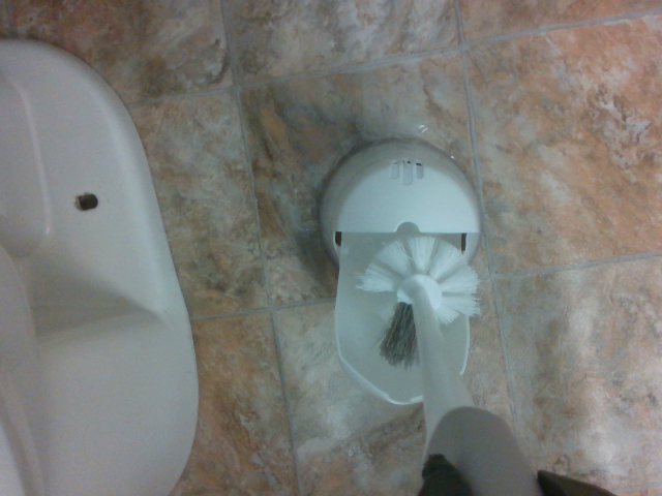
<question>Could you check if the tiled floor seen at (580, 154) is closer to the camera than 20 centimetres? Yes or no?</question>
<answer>No.</answer>
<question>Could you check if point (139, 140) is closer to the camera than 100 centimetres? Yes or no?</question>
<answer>Yes.</answer>
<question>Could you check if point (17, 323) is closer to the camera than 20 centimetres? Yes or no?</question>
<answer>No.</answer>
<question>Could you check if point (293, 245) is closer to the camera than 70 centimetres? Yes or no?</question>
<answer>Yes.</answer>
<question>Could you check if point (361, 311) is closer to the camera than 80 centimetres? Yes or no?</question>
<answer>Yes.</answer>
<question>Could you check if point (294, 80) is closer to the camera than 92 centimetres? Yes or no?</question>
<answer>Yes.</answer>
